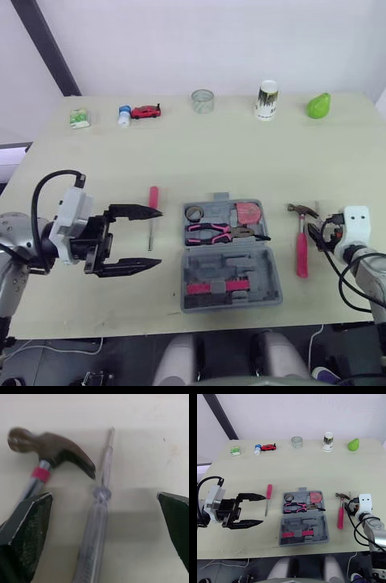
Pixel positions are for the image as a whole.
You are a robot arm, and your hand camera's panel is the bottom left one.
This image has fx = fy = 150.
> Tell me how far into the scene the spot at (186, 508) sits, measured from the camera. Measure in cm. Format: JSON
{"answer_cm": 7.2}
> Tell me how far into the scene the spot at (39, 557) sits, measured from the camera. Measure in cm. Format: JSON
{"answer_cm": 7.3}
> Tell me how far into the scene the spot at (162, 482) sits, measured from the camera. Measure in cm. Format: JSON
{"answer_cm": 11.4}
> Tell me how far into the scene the spot at (127, 551) sits, measured from the camera. Measure in cm. Format: JSON
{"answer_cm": 9.1}
> Tell me how far into the scene the spot at (169, 522) sits, measured from the camera. Measure in cm. Format: JSON
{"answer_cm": 8.8}
> Tell me how far into the scene the spot at (118, 550) sits, measured from the camera. Measure in cm. Format: JSON
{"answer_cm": 9.1}
